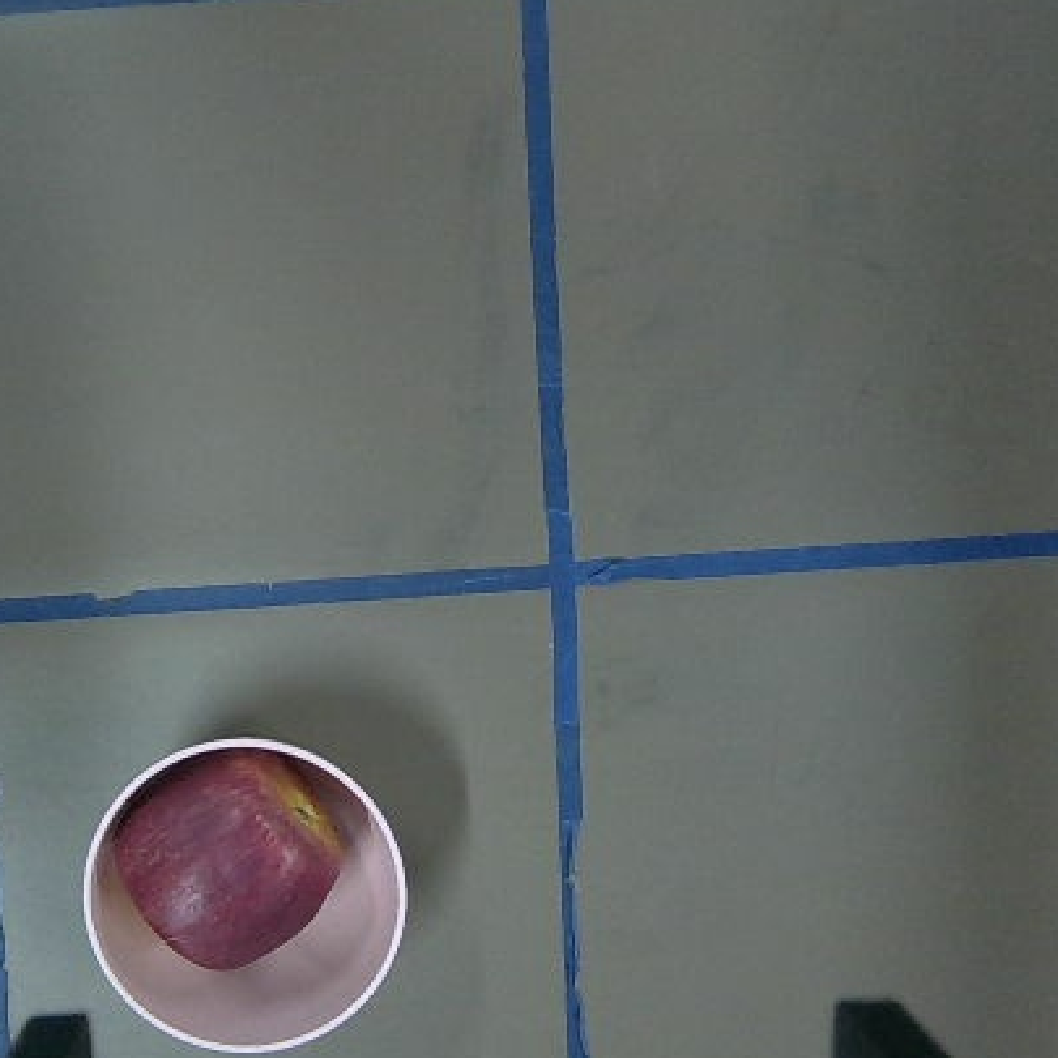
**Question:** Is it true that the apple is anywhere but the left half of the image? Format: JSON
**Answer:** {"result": "no"}

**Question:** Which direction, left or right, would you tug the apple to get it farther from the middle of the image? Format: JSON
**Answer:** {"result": "left"}

